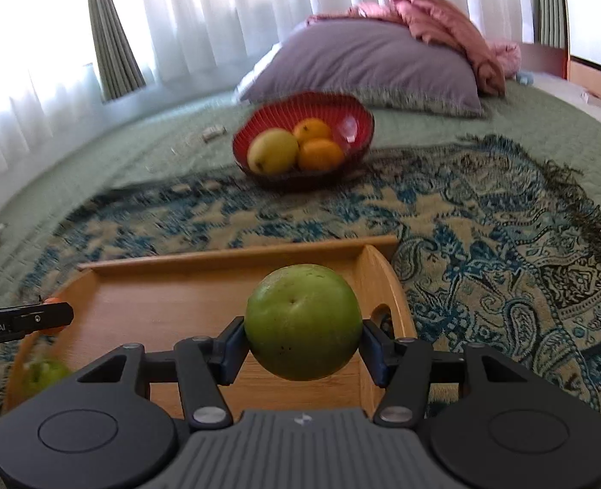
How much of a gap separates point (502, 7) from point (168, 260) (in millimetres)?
1686

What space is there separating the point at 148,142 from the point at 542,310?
1.053 meters

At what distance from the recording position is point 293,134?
48.2 centimetres

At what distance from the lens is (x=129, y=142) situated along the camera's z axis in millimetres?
1000

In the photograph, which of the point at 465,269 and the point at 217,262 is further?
the point at 217,262

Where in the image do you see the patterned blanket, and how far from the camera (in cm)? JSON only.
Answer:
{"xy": [500, 247], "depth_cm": 27.0}

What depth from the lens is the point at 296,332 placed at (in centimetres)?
11.1

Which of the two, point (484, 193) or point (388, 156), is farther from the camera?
point (388, 156)

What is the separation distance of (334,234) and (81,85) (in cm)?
163.8

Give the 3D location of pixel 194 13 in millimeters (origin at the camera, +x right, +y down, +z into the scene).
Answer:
(-529, -1148, 1217)

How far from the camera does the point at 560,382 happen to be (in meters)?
0.154

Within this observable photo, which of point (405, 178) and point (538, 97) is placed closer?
point (405, 178)

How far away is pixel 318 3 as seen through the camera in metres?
1.147

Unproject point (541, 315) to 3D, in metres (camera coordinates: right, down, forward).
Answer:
(0.195, 0.057, 0.199)

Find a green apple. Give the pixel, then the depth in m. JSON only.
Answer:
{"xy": [302, 322], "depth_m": 0.111}

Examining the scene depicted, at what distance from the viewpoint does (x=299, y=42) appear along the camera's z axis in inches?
31.98

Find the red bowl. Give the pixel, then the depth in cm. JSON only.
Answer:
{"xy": [351, 118], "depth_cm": 47.1}

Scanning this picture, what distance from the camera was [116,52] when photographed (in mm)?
1210

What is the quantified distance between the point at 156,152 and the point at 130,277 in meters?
0.567

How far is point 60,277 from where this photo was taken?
37.2 centimetres
